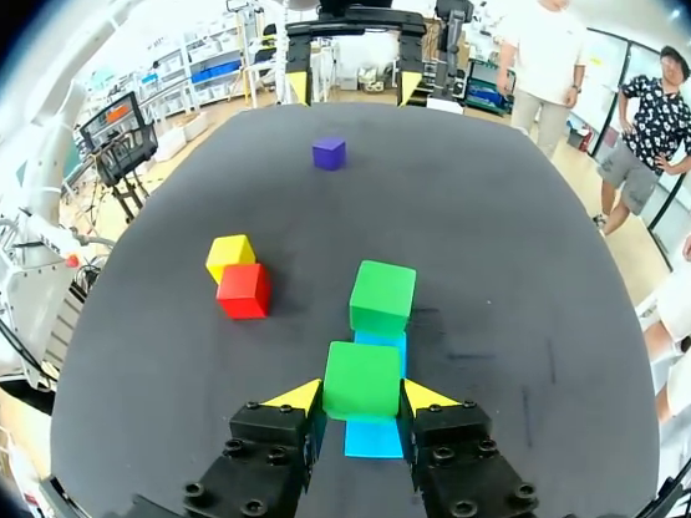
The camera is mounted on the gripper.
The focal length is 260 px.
**To drag the green cube at (380,305) away from the red cube at (244,287), should I pull it rightward in the picture? Return JSON.**
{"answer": "yes"}

**Imagine wiping the image blank with a sideways stroke beginning at the left border. Does the yellow cube at (230,249) vanish ahead of the centre point? Return JSON.**
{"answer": "yes"}

**To hold on to the yellow cube at (230,249) for as long as possible while panning, which way should the camera go, left or right? Return JSON.**
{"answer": "left"}

**If they were matching objects, which would take up fewer pixels in this wrist-camera shot, the purple cube at (328,150) or the green cube at (380,305)? Return JSON.**
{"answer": "the purple cube"}

